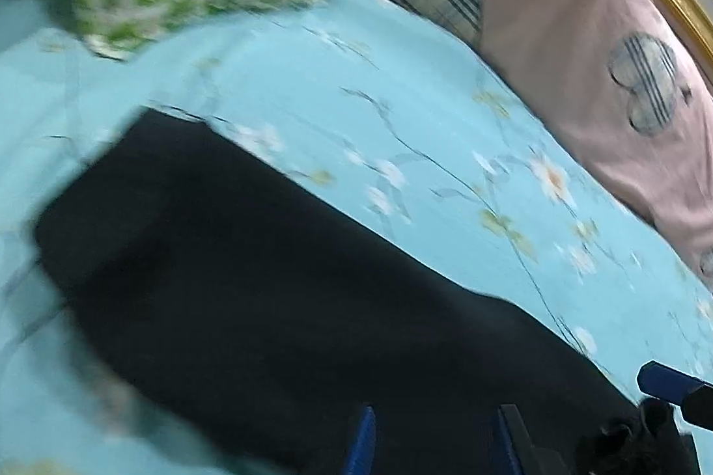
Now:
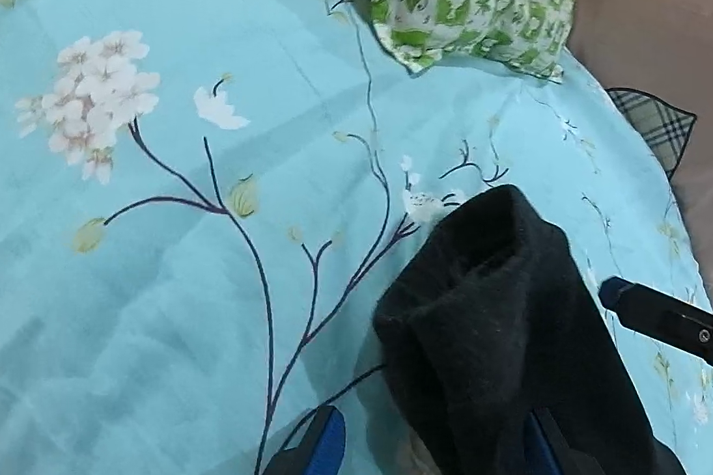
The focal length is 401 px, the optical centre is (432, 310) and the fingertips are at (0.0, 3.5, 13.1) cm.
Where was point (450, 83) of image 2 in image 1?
[164, 51]
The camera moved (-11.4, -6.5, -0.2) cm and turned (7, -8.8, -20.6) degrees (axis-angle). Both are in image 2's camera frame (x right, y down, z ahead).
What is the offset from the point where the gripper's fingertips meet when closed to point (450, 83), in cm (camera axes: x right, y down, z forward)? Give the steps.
Same point in image 1: (164, 51)
Lens distortion: too large to triangulate
Depth ≈ 27.6 cm
Right of the camera ≈ 1.4 cm
Down from the camera ≈ -17.7 cm
Offset = (right, down, depth) - fingertips = (1.4, -17.7, 27.6) - (0.0, 3.5, 13.1) = (1.4, -21.2, 14.5) cm
Is that point where the fingertips would close? no
